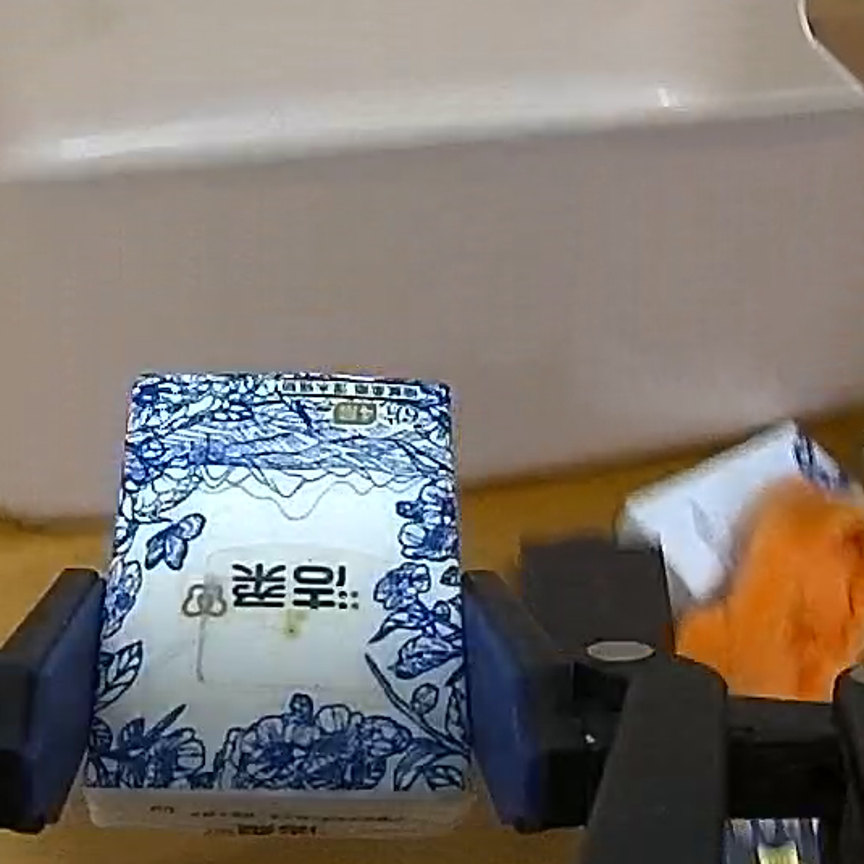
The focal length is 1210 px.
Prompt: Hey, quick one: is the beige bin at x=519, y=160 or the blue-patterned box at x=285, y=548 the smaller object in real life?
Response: the blue-patterned box

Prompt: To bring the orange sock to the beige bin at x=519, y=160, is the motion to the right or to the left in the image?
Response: left

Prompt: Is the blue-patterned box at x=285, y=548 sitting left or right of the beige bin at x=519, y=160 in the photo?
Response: left

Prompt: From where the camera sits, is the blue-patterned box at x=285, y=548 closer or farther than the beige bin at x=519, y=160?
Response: closer

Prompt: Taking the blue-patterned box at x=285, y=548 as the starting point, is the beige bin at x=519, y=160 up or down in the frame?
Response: up

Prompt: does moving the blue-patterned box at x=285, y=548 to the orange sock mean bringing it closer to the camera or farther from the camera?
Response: farther

